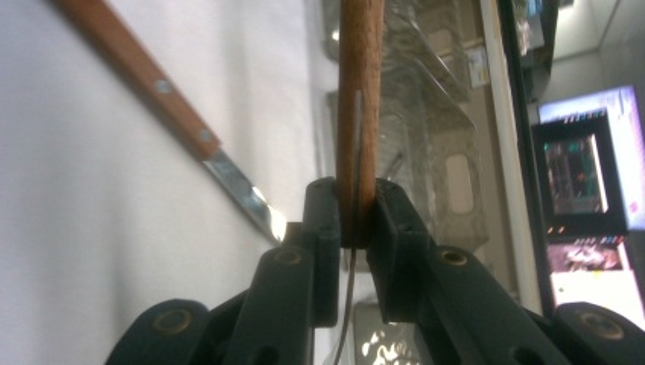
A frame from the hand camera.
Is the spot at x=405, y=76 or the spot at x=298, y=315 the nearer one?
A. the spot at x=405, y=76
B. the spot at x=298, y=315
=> B
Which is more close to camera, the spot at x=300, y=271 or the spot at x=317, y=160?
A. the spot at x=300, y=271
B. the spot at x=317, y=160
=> A
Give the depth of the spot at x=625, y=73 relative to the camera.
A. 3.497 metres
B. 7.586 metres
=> A
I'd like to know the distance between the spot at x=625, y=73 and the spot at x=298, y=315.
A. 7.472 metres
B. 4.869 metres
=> B
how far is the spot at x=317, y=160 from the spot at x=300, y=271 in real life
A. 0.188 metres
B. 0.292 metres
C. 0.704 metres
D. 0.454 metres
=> A
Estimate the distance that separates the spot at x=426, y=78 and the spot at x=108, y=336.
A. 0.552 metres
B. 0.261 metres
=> B
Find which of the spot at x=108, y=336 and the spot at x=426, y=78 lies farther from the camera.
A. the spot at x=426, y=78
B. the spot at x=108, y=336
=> A
